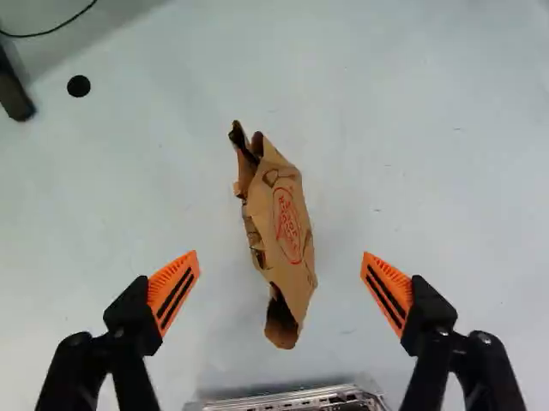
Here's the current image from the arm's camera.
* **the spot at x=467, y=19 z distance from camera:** 72.9 centimeters.
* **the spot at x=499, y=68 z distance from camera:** 72.9 centimeters.
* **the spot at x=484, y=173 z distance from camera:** 70.7 centimeters.
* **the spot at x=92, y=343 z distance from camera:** 10.2 centimeters.
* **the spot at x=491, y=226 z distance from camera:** 70.1 centimeters.
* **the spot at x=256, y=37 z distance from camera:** 66.9 centimeters.
